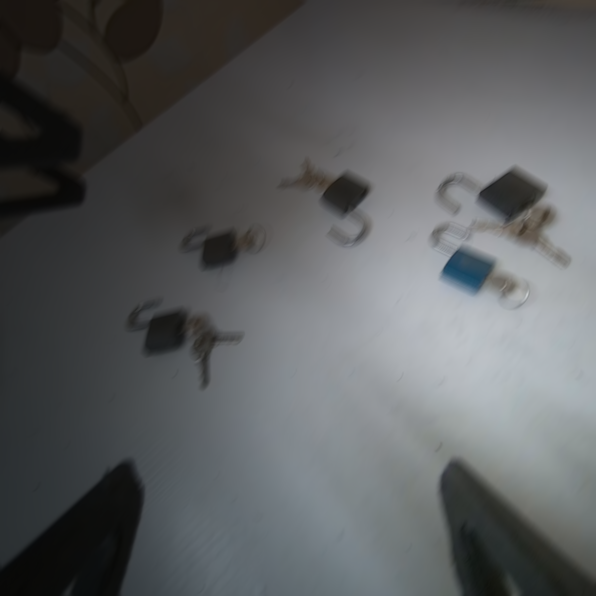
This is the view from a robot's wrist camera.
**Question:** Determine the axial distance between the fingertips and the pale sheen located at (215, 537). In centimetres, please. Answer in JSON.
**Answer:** {"value_cm": 5.3}

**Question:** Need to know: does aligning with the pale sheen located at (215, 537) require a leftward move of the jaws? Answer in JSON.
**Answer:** {"value": true}

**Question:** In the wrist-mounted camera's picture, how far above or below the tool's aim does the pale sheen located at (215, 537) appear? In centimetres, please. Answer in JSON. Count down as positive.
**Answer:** {"down_cm": 12.3}

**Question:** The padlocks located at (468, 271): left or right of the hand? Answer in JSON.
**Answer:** {"value": "right"}

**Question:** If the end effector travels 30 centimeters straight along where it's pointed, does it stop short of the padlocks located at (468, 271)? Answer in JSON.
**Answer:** {"value": false}

